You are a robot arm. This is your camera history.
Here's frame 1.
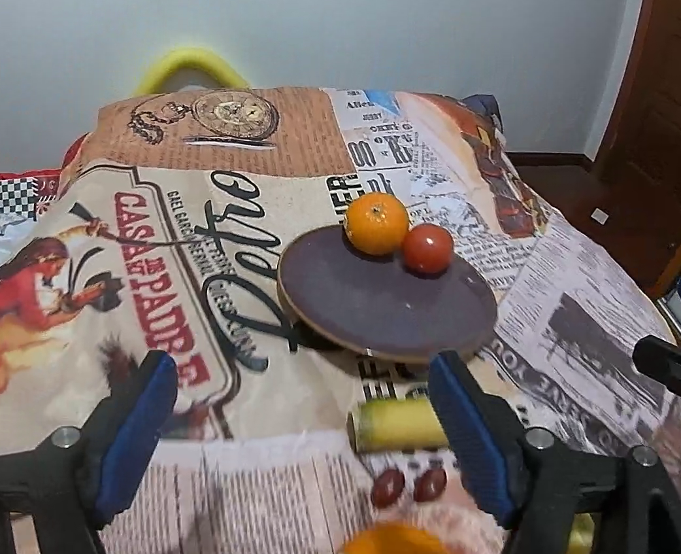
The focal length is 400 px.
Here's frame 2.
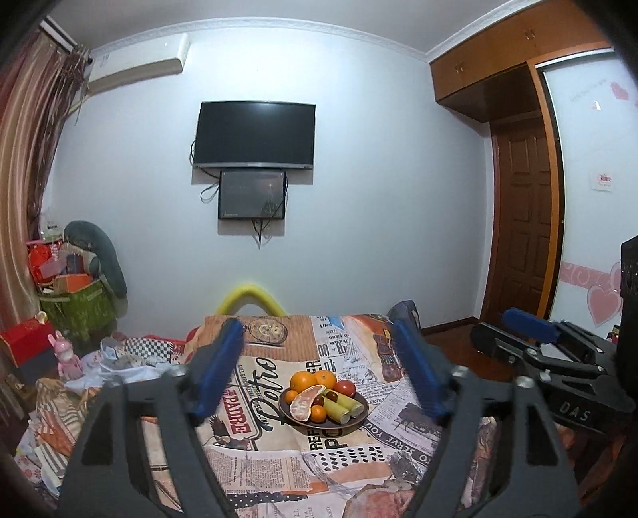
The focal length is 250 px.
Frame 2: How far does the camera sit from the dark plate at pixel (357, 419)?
Depth: 16.3 in.
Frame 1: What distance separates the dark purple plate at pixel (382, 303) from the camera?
It's roughly 13.7 in from the lens.
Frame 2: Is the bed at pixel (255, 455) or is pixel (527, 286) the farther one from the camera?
Pixel (527, 286), it's more distant.
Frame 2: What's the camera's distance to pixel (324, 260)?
62.4 in.
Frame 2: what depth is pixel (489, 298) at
Approximately 74.1 in.
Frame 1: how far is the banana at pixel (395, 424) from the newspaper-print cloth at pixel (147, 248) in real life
Straight line: 10.9 in.
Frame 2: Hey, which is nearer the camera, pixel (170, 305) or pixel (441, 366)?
Pixel (441, 366) is in front.
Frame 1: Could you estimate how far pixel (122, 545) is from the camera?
It's roughly 6.7 in from the lens.
